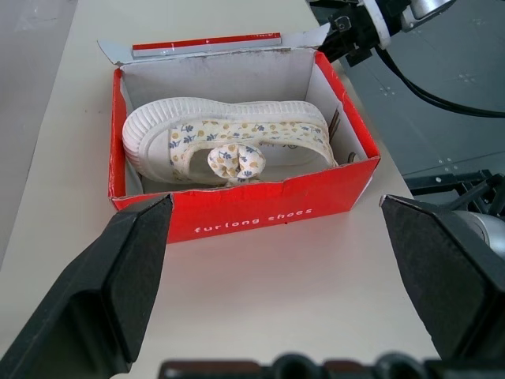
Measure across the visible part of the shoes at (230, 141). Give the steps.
Physical size ≈ 17.9 cm
Endpoints: (123, 138), (329, 145)
Size in pixels = sqrt((329 - 123)^2 + (145 - 138)^2) = 206 px
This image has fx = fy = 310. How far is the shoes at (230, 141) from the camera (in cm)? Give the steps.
Depth = focal length * physical size / size in pixels = 310 * 17.9 / 206 = 26.9 cm
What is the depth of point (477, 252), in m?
0.066
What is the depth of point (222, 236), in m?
0.276
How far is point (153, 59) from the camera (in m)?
0.309
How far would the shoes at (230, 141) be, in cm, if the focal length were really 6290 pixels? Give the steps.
Depth = focal length * physical size / size in pixels = 6290 * 17.9 / 206 = 546.6 cm
